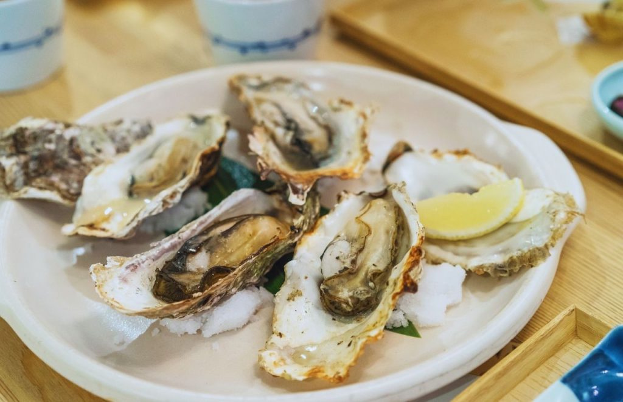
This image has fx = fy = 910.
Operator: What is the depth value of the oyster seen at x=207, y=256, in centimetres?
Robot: The estimated depth of the oyster seen at x=207, y=256 from the camera is 43.4 centimetres.
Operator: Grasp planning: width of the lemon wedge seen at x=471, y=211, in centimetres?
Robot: To grasp the lemon wedge seen at x=471, y=211, the gripper must open about 2.1 centimetres.
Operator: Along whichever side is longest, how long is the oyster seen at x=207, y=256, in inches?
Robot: Measured end to end, the oyster seen at x=207, y=256 is approximately 4.3 inches.
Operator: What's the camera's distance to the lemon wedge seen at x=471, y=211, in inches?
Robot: Seen from the camera, the lemon wedge seen at x=471, y=211 lies at a depth of 17.3 inches.
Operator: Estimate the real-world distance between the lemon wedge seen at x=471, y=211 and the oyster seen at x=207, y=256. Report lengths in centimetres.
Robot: distance from the lemon wedge seen at x=471, y=211 to the oyster seen at x=207, y=256 is roughly 12.9 centimetres
